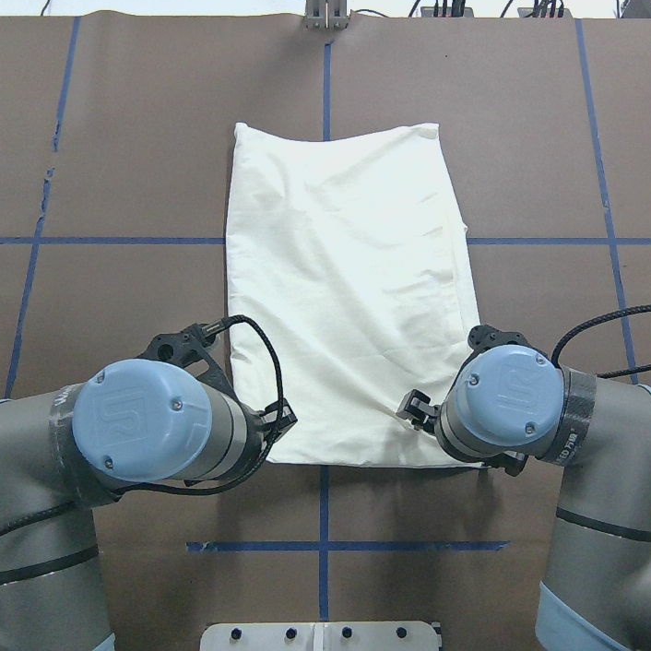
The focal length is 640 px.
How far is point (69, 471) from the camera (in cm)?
41.9
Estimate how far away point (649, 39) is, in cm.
103.0
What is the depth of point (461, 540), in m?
0.76
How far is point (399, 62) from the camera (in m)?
1.02
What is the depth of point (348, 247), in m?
0.89
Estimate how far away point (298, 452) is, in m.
0.74
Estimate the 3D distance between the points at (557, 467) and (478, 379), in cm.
36.5
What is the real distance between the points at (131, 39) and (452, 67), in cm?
51.0
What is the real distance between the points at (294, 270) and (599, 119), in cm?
52.3
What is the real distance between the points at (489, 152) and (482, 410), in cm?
57.3
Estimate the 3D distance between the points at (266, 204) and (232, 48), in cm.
30.8
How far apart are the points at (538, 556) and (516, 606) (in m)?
0.06
